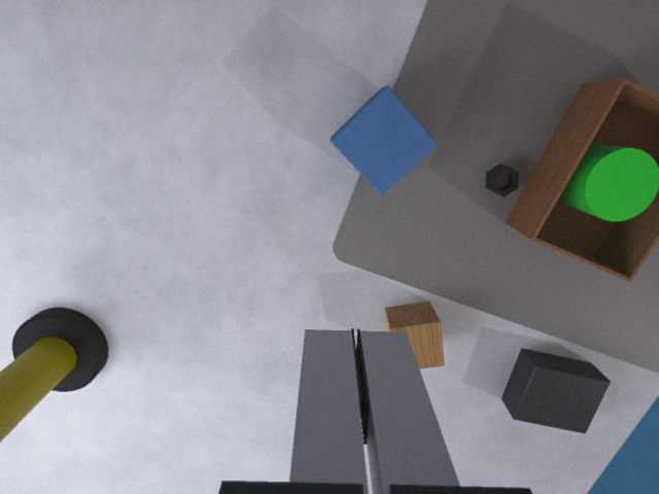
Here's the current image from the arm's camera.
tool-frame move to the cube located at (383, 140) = Right: 0.036 m / up: 0.043 m / forward: 0.241 m.
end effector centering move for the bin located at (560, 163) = Right: 0.190 m / up: 0.022 m.
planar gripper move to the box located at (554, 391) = Right: 0.220 m / down: 0.205 m.
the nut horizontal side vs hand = Right.
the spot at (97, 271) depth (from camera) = 0.444 m.
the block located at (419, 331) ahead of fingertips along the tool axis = 0.254 m.
